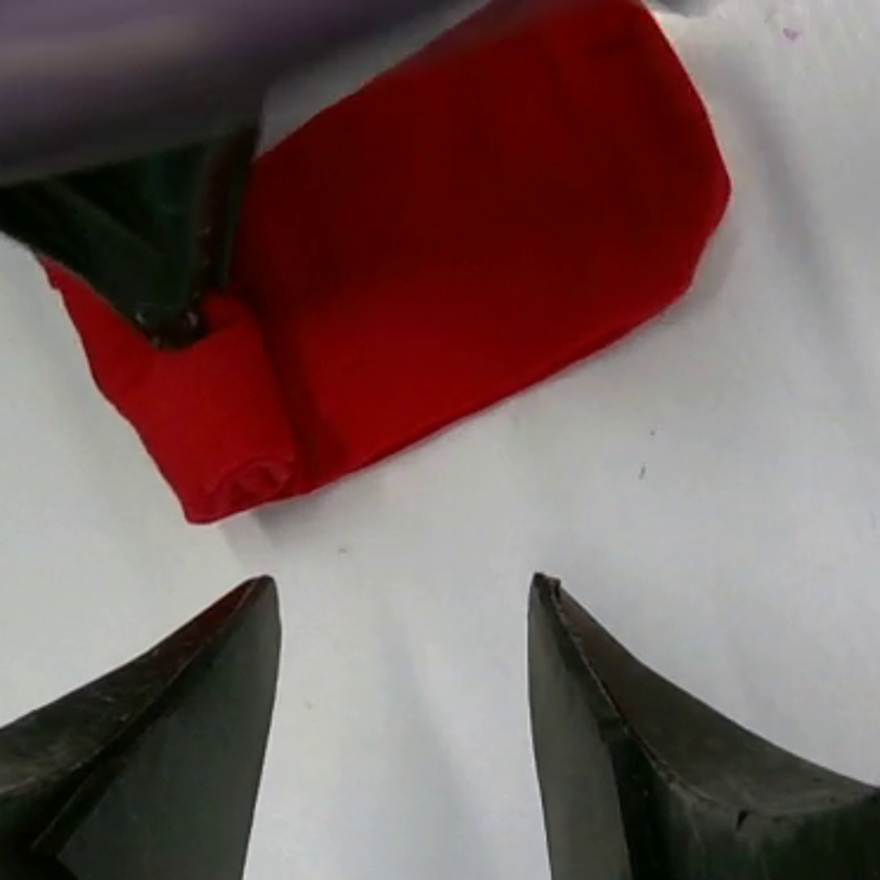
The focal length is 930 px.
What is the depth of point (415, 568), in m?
0.246
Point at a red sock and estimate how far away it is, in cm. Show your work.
Location: (500, 206)
Edges: (132, 423), (693, 88)
Size in the image = √((693 - 132)² + (423 - 88)²) = 653 px
Actual size ≈ 15.4 cm
Distance from the camera = focal length · actual size / size in the image = 930 · 15.4 / 653 = 21.9 cm
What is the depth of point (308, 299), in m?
0.236
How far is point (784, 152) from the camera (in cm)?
21.4
